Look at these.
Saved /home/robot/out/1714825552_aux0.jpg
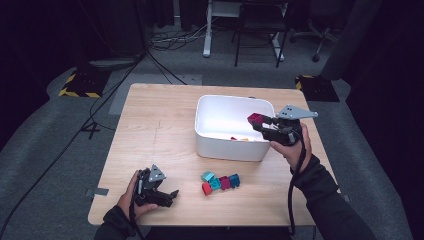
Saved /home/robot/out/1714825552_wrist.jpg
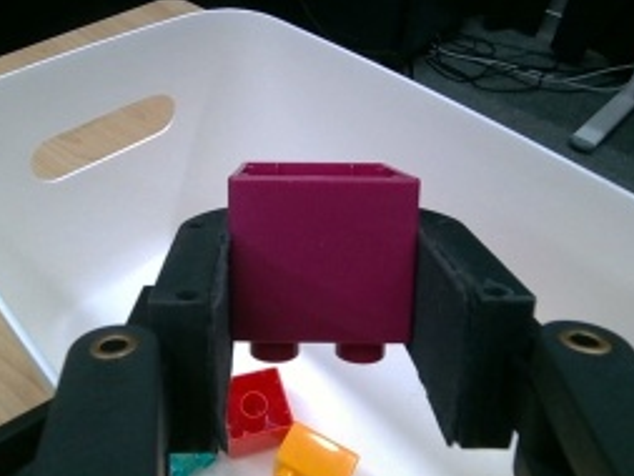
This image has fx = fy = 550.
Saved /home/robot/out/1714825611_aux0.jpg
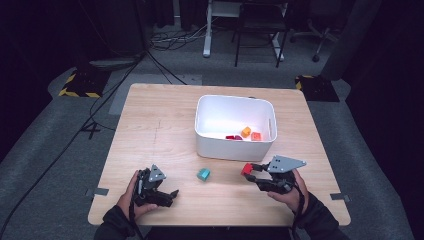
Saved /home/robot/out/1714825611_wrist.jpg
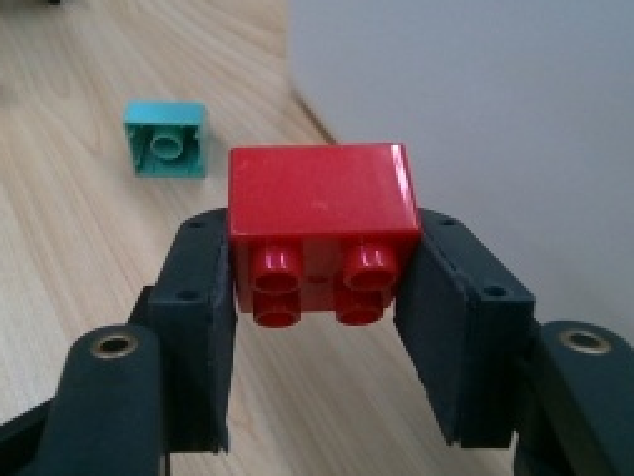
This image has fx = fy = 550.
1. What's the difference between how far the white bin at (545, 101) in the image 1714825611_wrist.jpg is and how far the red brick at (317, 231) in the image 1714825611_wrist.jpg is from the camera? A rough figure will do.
Approx. 0.05 meters
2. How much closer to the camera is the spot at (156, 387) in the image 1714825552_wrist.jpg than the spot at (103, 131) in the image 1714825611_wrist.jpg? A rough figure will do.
0.19 meters
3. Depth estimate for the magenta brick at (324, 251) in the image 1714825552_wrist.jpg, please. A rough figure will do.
Approx. 0.09 meters
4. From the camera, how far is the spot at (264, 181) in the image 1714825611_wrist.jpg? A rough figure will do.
Approx. 0.09 meters
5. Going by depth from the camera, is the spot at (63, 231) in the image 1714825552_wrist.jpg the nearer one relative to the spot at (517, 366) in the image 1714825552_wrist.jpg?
Nope
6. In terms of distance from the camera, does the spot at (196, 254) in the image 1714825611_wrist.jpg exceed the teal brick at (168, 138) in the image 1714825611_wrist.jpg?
Nope
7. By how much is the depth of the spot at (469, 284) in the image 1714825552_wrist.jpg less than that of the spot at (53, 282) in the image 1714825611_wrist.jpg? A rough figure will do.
0.12 meters
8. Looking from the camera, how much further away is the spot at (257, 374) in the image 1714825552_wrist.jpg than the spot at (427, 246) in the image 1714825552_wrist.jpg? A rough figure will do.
Approx. 0.18 meters
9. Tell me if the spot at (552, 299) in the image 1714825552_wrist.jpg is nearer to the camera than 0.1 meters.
Nope
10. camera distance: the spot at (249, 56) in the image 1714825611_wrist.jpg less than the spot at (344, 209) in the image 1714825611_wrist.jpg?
Nope
